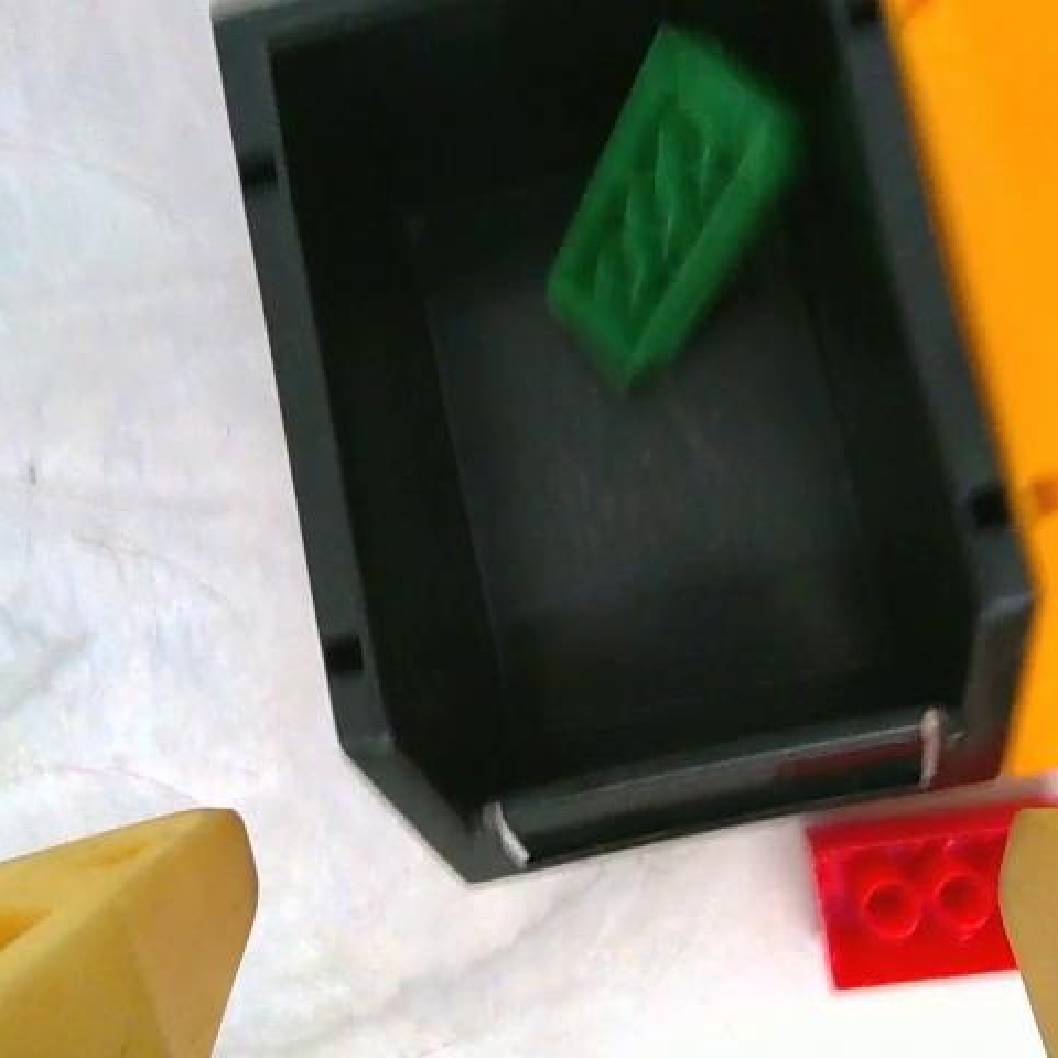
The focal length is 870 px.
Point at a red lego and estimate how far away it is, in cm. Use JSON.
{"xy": [909, 904], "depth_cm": 19.5}
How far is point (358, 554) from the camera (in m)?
0.153
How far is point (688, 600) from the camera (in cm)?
22.2
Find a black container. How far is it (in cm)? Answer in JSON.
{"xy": [717, 596], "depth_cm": 22.1}
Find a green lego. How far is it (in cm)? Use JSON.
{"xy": [699, 159], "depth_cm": 19.2}
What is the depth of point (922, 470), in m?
0.157
